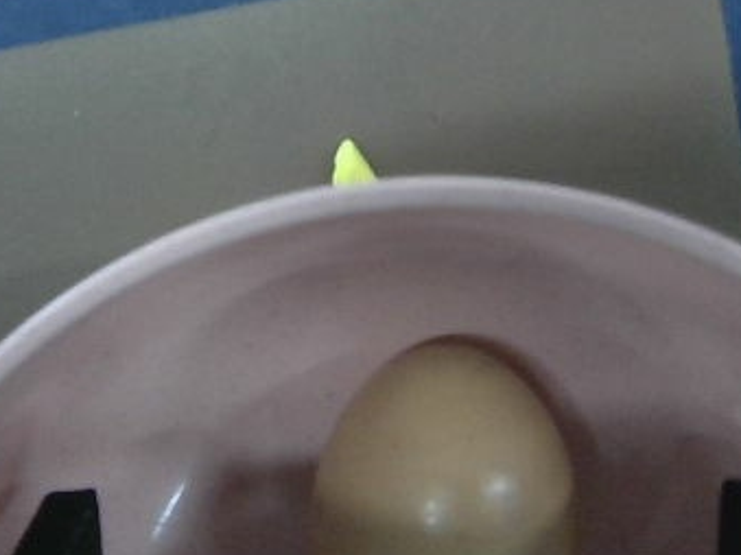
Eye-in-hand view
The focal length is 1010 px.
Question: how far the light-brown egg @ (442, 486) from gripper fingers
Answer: About 1.0 cm

